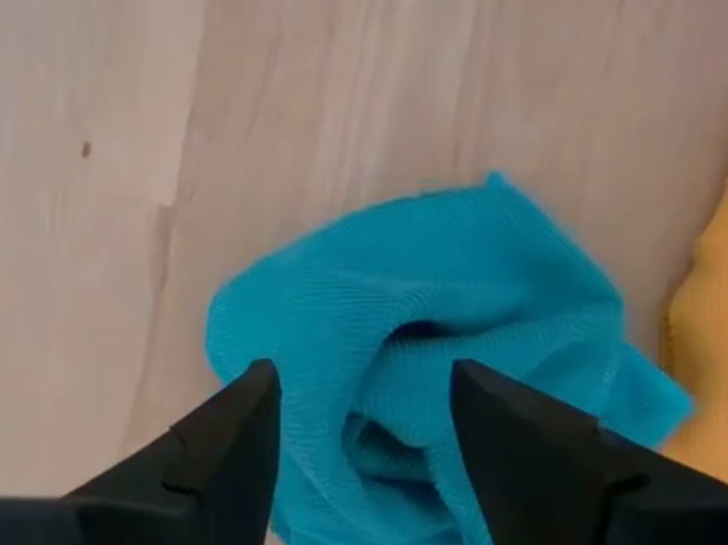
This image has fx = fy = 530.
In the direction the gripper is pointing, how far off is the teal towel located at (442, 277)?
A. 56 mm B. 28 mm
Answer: A. 56 mm
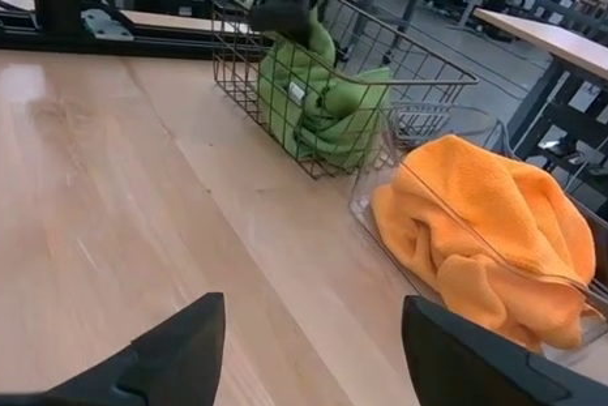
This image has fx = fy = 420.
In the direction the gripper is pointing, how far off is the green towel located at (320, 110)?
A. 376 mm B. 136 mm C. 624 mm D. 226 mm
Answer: A. 376 mm
